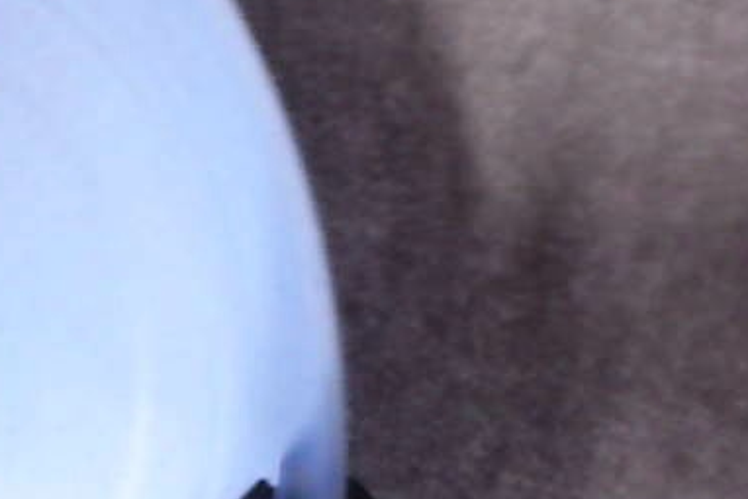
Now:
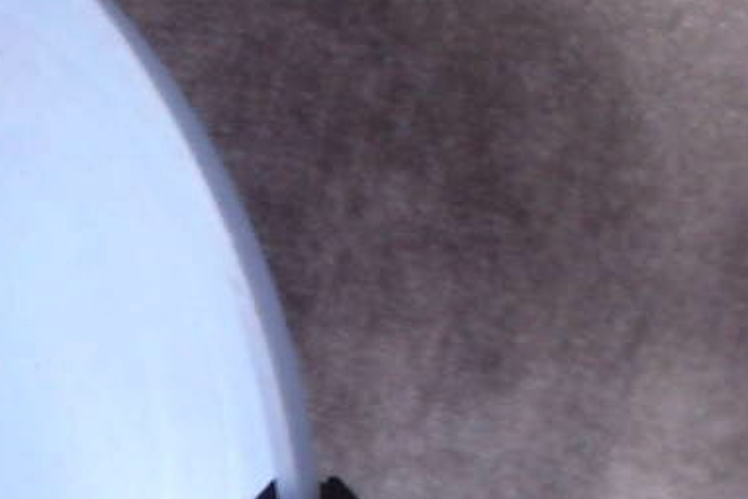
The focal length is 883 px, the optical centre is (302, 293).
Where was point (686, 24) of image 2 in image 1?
[539, 65]
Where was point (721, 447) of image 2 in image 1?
out of view
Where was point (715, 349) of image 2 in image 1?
[593, 481]
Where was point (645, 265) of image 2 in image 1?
[503, 373]
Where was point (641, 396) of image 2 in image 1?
out of view
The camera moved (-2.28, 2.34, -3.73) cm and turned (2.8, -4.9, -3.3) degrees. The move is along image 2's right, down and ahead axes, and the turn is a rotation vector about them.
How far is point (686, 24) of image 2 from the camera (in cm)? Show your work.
In image 1: (539, 65)
Lens distortion: small
With the camera's turn undone = (539, 65) rotated by (-2.8, 4.9, 3.3) degrees = (631, 121)
Parallax in y = 121 - 24 = 97 px
Pixels from centre = 121 - 293 = -172 px
Depth = (focal length * move down - pixels from centre * move ahead) / parallax = (883 * 2.34 - (-172) * (-3.73)) / 97 = (2066.22 - 641.56) / 97 = 1424.66 / 97 = 14.7 cm
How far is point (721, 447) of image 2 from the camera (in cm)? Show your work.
In image 1: out of view, so can't triangulate
Depth ≈ 14.9 cm
